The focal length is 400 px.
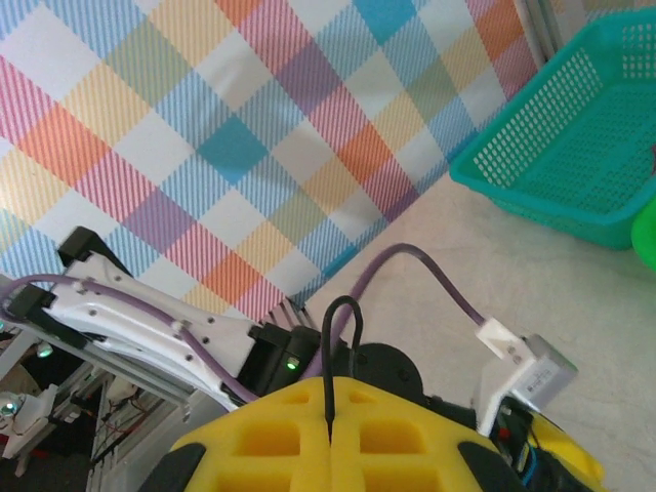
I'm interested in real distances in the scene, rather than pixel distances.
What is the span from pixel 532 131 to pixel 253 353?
55.4 centimetres

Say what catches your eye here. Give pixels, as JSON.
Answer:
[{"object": "thin black cable", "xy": [328, 357]}]

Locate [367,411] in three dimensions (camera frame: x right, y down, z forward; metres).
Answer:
(0.008, 0.030, 0.073)

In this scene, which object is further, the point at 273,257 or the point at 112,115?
the point at 273,257

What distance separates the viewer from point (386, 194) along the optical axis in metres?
0.82

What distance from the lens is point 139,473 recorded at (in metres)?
0.77

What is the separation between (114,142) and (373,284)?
475mm

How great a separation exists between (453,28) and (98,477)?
1.15 meters

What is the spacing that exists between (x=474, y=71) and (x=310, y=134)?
351 mm

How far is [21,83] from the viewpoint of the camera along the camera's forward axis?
21.33 inches

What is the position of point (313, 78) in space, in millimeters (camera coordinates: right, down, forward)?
(-17, -283, 673)

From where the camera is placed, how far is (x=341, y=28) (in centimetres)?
65.5

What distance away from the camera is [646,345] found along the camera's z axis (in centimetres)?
40.6

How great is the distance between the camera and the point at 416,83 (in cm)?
74.2

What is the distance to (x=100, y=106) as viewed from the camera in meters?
0.58

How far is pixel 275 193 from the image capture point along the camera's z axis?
28.94 inches

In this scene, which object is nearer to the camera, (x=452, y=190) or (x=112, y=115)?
(x=112, y=115)

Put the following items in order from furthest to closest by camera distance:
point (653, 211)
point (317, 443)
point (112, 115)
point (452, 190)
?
point (452, 190) > point (112, 115) > point (653, 211) > point (317, 443)
